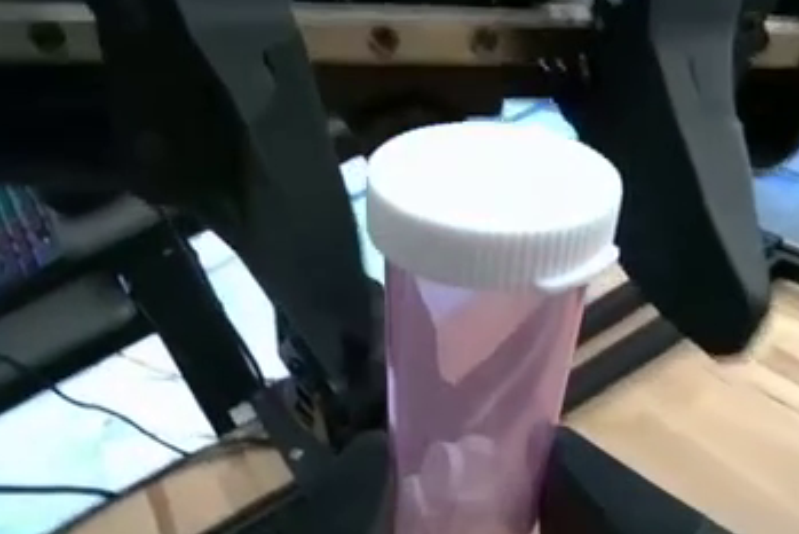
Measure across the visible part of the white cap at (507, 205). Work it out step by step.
Physical span ≈ 2.6 cm
Edge pixels: (367, 199), (616, 211)
Span in the image = √((616 - 367)² + (211 - 199)²) = 249 px
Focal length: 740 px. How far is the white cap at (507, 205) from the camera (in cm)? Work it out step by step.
Depth = focal length × physical span / span in the image = 740 × 2.6 / 249 = 7.7 cm
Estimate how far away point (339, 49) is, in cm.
14.1
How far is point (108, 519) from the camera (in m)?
0.60
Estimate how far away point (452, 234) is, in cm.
7.2
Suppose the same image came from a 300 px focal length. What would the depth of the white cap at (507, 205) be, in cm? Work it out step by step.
Depth = focal length × physical span / span in the image = 300 × 2.6 / 249 = 3.1 cm
